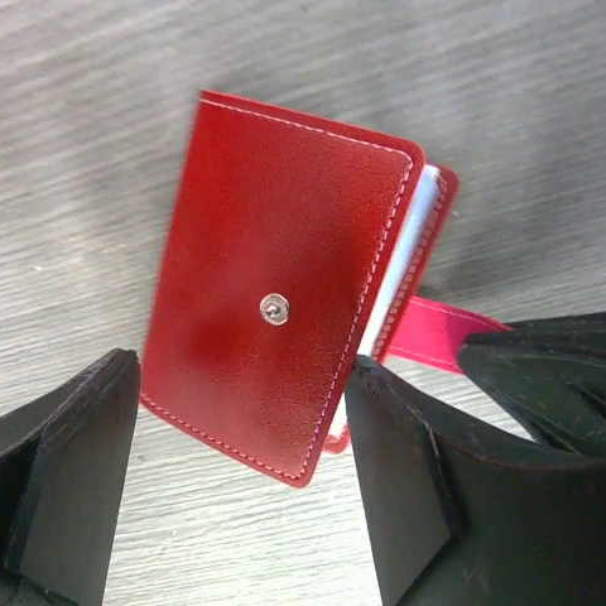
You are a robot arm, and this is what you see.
How wide is the red card holder, so I know how far to open the claw? Tell me briefly. Answer: About 2.6 inches, judging by the image.
how big is the red card holder lengthwise
Answer in a sentence. Answer: I'd say 4.2 inches.
